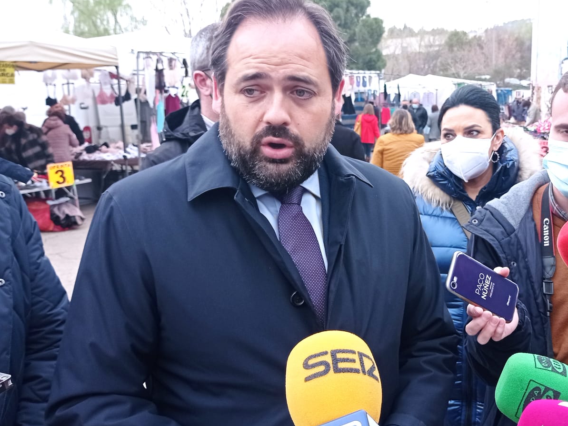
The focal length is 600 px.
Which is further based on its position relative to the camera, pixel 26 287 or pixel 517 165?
pixel 517 165

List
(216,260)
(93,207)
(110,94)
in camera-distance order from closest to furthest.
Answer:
(216,260) < (93,207) < (110,94)

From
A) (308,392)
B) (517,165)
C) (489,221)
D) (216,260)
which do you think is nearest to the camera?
(308,392)

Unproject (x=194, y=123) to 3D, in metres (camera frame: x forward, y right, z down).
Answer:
(3.20, -0.46, -0.46)

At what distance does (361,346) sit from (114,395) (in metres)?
0.60

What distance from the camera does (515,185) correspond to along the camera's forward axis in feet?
6.97

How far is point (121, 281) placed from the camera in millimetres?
1505

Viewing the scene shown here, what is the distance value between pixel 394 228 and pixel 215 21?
1.93 m

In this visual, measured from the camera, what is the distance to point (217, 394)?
1528mm

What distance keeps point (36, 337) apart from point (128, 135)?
1383cm

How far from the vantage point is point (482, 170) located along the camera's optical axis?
104 inches

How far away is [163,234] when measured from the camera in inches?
60.3

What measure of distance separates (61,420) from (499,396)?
108cm

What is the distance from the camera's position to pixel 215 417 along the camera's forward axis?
1519 millimetres

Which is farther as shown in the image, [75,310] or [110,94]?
[110,94]

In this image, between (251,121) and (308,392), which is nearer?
(308,392)

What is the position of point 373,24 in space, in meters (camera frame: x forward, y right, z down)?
(36.55, 5.49, -11.57)

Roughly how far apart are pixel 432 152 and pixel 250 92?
1.48 m

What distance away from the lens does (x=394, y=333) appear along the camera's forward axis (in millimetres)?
1648

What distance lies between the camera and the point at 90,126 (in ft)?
50.3

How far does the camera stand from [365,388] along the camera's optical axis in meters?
1.23

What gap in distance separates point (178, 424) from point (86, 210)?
417 inches

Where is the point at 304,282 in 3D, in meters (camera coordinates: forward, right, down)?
(1.57, 0.06, 0.18)
